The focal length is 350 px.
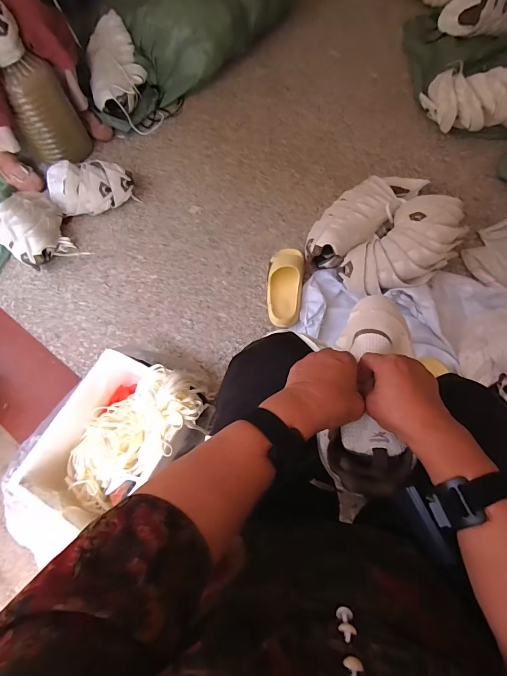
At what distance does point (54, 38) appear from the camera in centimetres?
106.0

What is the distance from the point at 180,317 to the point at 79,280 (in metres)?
0.346

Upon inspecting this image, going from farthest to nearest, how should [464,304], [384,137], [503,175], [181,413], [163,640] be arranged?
[384,137] > [503,175] > [464,304] > [181,413] > [163,640]

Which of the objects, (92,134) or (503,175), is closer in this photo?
(503,175)

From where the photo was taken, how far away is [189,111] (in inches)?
53.26

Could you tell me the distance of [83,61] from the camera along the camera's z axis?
1295 mm

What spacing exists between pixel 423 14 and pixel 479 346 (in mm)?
1516

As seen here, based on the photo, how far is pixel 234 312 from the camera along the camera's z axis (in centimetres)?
99.5

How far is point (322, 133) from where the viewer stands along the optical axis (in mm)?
1256

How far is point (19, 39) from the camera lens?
97.6 cm

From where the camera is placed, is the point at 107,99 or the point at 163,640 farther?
the point at 107,99

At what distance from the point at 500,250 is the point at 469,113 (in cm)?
47.6

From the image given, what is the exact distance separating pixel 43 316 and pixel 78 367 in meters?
0.241

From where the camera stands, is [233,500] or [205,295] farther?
[205,295]

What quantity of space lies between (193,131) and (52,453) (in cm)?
118.3

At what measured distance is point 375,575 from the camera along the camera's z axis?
0.292m

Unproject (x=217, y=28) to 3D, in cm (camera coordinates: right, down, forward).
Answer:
(-13.5, -114.2, 129.4)

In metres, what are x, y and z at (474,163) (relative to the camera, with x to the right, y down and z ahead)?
(0.727, -0.575, 1.158)

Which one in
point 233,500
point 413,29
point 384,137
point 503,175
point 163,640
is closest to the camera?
point 163,640

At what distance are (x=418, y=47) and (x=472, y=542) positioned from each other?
176.8 cm

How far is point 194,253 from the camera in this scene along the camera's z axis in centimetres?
109.7

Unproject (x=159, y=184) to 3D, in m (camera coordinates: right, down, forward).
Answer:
(-0.325, -0.530, 1.216)

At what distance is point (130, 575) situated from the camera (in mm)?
219
